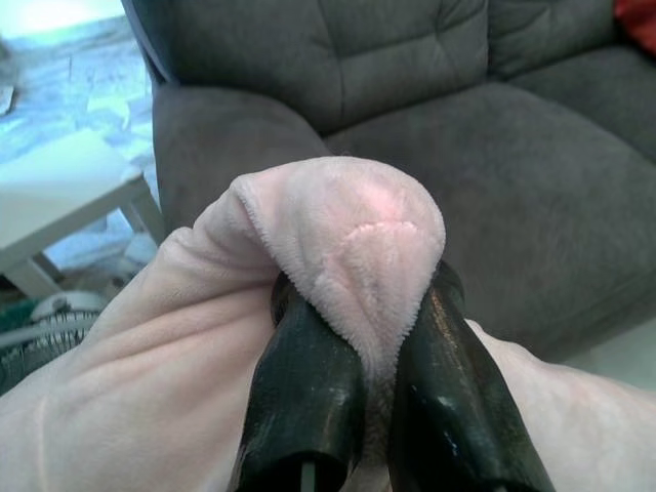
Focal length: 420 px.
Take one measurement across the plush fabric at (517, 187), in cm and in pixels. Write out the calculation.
Physical span ≈ 51.9 cm
Endpoints: (443, 97), (632, 325)
Span in the image = sqrt((632 - 443)^2 + (325 - 97)^2) = 296 px
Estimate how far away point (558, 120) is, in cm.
74.6
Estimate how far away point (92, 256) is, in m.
1.207
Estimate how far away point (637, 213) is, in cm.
59.0
